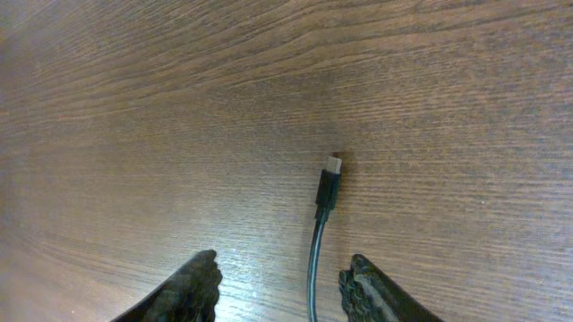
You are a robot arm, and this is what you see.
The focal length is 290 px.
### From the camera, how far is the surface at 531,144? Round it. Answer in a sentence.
From the lens, the surface at 531,144 is about 4 inches away.

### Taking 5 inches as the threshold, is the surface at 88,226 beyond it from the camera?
Yep

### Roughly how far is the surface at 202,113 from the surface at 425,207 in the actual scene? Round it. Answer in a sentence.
Taking depth into account, the surface at 202,113 and the surface at 425,207 are 6 inches apart.

